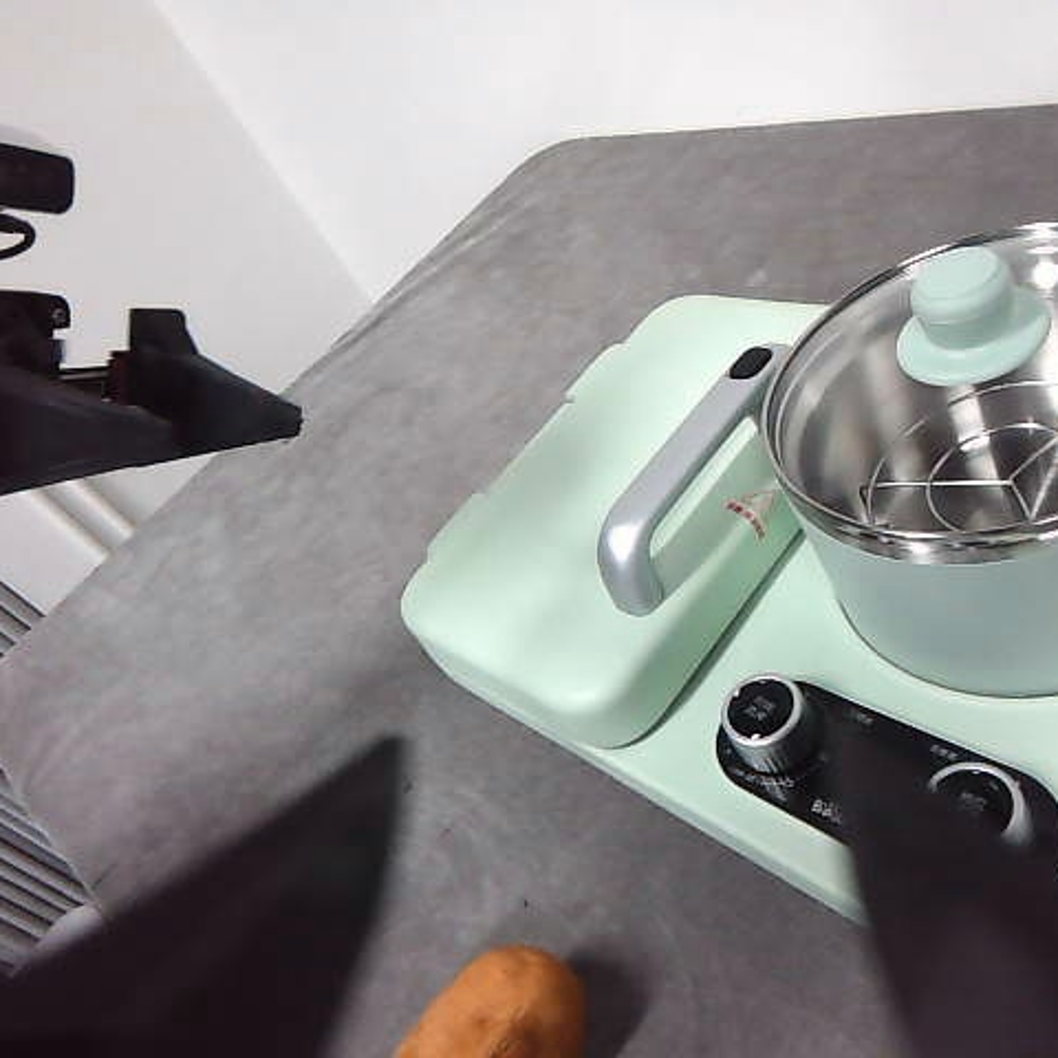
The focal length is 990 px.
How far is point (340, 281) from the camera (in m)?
1.590
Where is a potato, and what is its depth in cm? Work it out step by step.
Location: (514, 1003)
Opposite edges: (433, 1001), (585, 1001)
Size in the image = 585 − 433 = 152 px
Real size ≈ 5.9 cm
Depth = focal length × real size ÷ size in the image = 990 × 5.9 ÷ 152 = 38.4 cm
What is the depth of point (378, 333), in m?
0.946
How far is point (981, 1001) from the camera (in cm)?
8.1
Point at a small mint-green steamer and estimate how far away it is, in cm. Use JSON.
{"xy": [1023, 463], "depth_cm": 33.2}
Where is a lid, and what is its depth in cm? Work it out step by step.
Location: (999, 397)
Opposite edges: (964, 241), (1050, 538)
Size in the image = √((1050 − 964)² + (538 − 241)²) = 309 px
Real size ≈ 10.3 cm
Depth = focal length × real size ÷ size in the image = 990 × 10.3 ÷ 309 = 33.0 cm
